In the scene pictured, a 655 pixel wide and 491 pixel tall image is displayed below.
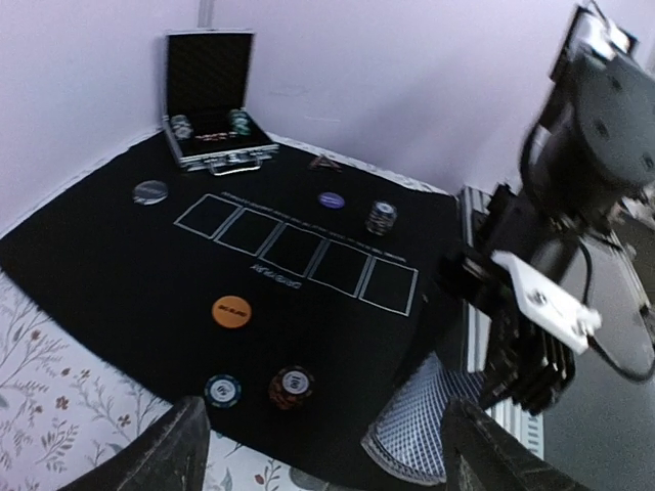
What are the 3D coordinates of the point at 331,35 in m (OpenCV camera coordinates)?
(0.014, -0.458, 0.683)

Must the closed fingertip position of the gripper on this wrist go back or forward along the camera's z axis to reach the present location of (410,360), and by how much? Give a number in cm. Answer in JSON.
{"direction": "forward", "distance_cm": 11.4}

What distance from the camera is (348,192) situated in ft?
2.197

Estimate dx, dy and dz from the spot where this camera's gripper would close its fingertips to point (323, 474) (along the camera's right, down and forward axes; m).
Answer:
(-0.001, 0.178, 0.199)

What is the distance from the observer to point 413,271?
1.770 feet

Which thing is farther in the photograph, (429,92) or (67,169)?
(429,92)

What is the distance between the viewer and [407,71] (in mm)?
682

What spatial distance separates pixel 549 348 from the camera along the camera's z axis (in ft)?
0.351

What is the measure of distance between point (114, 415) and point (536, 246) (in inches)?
15.82

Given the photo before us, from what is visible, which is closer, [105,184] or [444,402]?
[444,402]

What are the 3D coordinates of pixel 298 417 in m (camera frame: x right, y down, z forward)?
(-0.028, 0.186, 0.335)

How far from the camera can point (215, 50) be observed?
2.170ft

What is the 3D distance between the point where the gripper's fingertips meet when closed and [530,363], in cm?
7.5

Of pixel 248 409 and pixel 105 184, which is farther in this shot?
pixel 105 184

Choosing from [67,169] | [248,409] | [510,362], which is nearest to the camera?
[510,362]

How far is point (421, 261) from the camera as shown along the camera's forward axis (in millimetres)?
561

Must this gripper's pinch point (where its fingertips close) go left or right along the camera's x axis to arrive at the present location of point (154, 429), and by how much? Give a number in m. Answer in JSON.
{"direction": "left", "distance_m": 0.042}

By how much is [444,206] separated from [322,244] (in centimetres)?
31.5

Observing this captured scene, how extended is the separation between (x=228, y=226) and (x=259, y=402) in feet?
0.945

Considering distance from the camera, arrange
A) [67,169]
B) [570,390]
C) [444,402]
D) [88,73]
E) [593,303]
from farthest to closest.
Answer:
[593,303] > [67,169] > [88,73] > [570,390] > [444,402]

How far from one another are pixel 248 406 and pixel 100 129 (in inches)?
23.55

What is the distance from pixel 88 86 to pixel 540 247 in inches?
28.03

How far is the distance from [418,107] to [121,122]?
65.2 cm

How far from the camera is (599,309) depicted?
0.560 m

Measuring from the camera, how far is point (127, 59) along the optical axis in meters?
0.565

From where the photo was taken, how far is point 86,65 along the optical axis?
18.65 inches

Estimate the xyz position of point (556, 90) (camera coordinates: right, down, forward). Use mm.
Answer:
(161, -105, 190)
